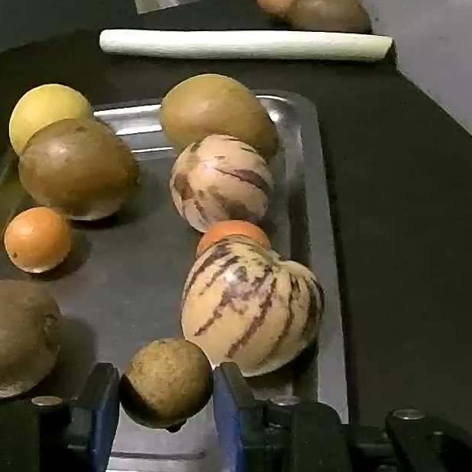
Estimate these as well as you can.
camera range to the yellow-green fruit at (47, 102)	347 millimetres.
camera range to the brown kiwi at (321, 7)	418 millimetres.
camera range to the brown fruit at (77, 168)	298 millimetres.
